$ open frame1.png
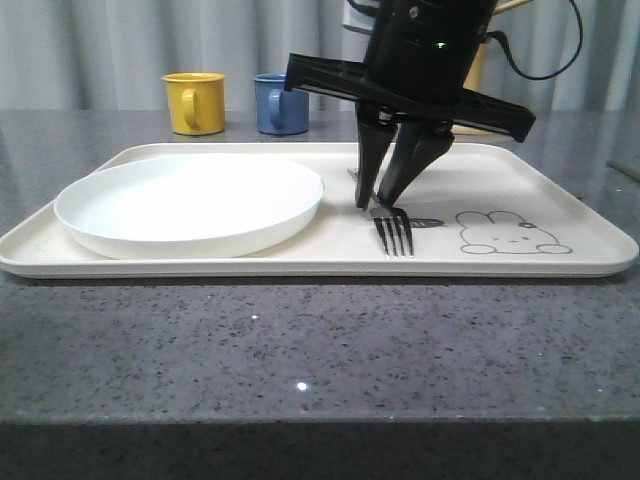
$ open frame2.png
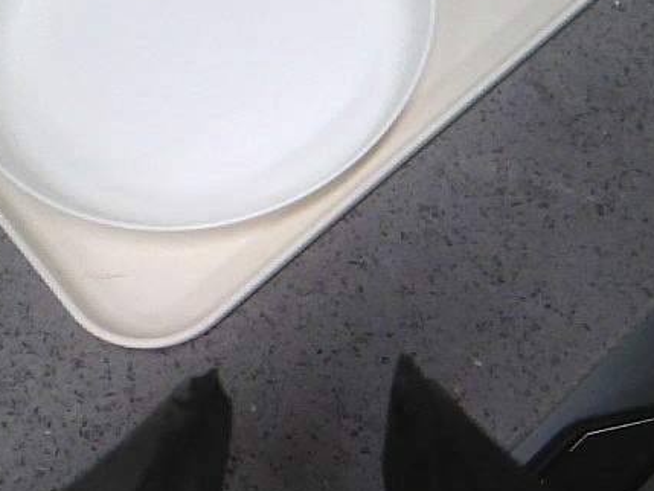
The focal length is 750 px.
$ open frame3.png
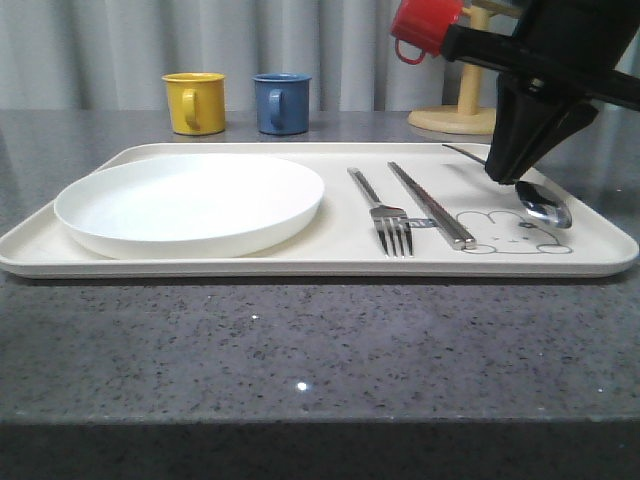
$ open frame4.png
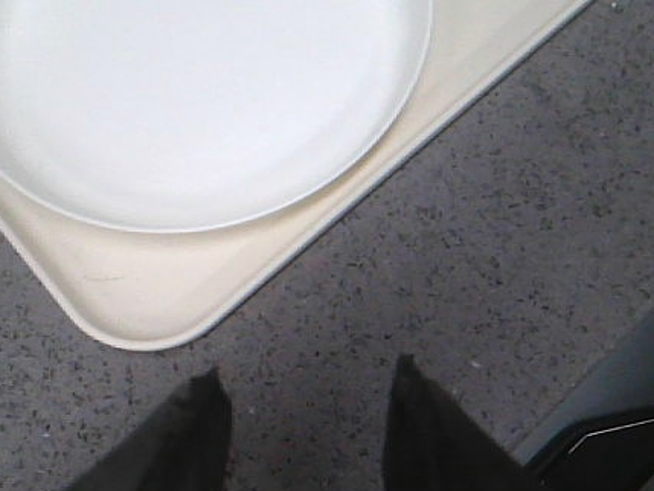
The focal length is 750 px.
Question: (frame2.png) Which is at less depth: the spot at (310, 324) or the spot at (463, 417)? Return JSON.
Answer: {"value": "spot at (463, 417)"}

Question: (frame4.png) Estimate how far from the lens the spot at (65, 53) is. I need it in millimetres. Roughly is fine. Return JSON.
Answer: {"value_mm": 303}

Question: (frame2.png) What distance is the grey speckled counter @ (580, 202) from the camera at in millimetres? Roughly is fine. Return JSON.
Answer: {"value_mm": 269}

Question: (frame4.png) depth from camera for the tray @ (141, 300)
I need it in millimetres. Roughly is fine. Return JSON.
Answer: {"value_mm": 264}

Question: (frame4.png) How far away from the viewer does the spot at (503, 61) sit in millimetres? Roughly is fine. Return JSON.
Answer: {"value_mm": 289}

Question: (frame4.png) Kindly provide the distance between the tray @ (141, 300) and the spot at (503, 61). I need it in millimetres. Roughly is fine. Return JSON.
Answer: {"value_mm": 163}

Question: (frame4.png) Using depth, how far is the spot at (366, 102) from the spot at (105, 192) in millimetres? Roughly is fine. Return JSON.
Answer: {"value_mm": 104}

